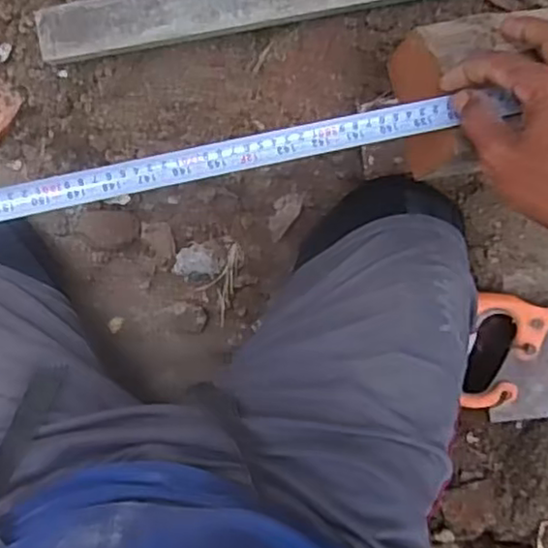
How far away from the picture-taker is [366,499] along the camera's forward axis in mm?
529

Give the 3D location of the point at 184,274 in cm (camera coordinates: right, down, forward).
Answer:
(-11.2, 0.0, 79.7)

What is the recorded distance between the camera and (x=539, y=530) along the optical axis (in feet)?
2.536

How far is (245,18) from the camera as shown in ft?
2.155

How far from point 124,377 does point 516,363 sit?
1.417 feet

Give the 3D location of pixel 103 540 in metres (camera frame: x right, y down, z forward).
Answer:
(-0.101, 0.155, 0.385)

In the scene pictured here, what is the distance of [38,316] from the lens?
623 millimetres

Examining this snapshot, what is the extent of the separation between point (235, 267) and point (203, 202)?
8.6cm

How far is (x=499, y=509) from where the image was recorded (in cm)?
78.3

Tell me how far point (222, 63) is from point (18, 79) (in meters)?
0.245

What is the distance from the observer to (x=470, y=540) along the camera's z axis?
0.793 meters

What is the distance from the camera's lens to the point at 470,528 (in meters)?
0.787

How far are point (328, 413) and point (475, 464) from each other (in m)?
0.303

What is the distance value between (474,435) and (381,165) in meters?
0.313

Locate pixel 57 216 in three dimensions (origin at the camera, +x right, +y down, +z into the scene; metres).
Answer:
(-0.267, -0.071, 0.783)

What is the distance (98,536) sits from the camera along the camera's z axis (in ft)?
1.274

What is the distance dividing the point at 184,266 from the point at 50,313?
19.5 centimetres

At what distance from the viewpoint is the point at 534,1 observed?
2.251 ft
